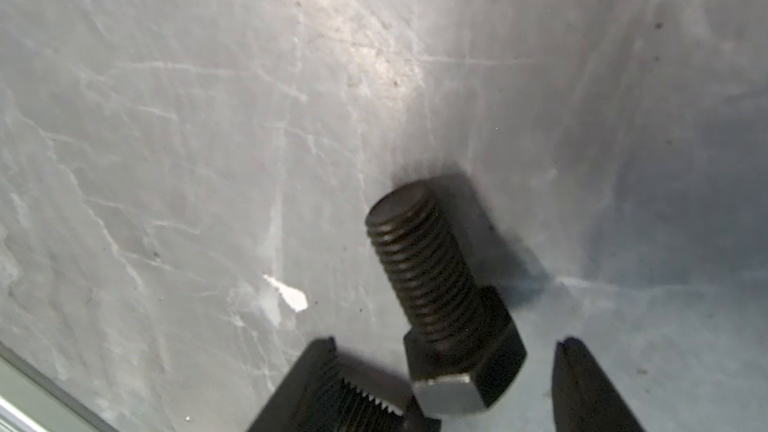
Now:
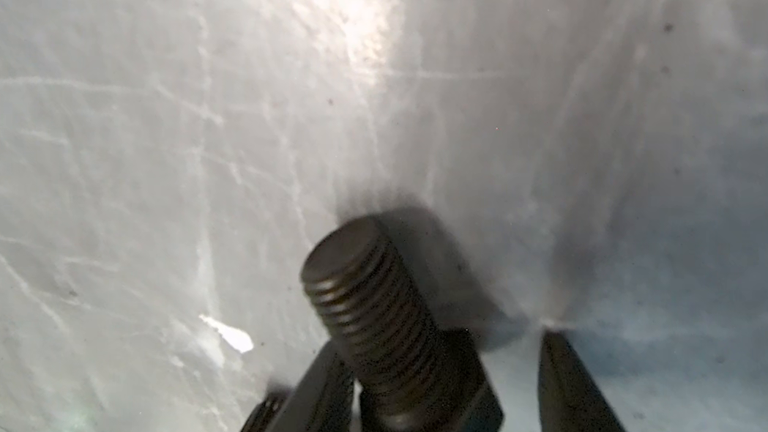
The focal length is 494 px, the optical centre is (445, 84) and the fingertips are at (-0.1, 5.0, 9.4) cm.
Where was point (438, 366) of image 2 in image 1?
[474, 303]
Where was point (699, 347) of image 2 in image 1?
[692, 302]
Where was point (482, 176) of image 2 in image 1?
[513, 147]
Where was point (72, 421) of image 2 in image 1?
[132, 384]
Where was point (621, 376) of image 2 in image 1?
[627, 332]
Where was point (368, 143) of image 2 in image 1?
[423, 118]
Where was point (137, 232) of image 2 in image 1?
[221, 197]
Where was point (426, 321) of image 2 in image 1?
[463, 268]
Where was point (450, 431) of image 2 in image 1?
[484, 355]
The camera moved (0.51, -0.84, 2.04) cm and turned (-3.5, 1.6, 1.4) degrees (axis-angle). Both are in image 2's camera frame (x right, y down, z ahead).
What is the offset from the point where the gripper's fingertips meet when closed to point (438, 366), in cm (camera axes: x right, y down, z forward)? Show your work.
Same point in image 1: (474, 303)
Lens distortion: small
With the camera's turn undone = (474, 303) rotated by (3.5, -1.6, -1.4) degrees = (464, 267)
Parallax in y = 267 − 366 = -99 px
Pixels from centre = 267 − 84 = 183 px
Depth = (focal length × move down − pixels from centre × move ahead) / parallax = (494 × (-0.84) − 183 × 2.04) / (-99) = (-414.96 − 373.32) / (-99) = -788.28 / (-99) = 8.0 cm
Right of the camera ≈ -0.1 cm
Down from the camera ≈ 4.3 cm
Offset = (right, down, depth) − fingertips = (-0.1, 4.3, 8.0) − (-0.1, 5.0, 9.4) = (0.0, -0.7, -1.4) cm
Between the fingers? maybe
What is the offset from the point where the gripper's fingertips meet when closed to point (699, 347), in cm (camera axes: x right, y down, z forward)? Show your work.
Same point in image 1: (692, 302)
Lens distortion: small
With the camera's turn undone = (692, 302) rotated by (3.5, -1.6, -1.4) degrees = (674, 259)
Parallax in y = 259 − 347 = -88 px
Pixels from centre = 259 − 84 = 175 px
Depth = (focal length × move down − pixels from centre × move ahead) / parallax = (494 × (-0.84) − 175 × 2.04) / (-88) = (-414.96 − 357) / (-88) = -771.96 / (-88) = 8.8 cm
Right of the camera ≈ 4.5 cm
Down from the camera ≈ 4.4 cm
Offset = (right, down, depth) − fingertips = (4.5, 4.4, 8.8) − (-0.1, 5.0, 9.4) = (4.6, -0.6, -0.6) cm
Between the fingers? maybe
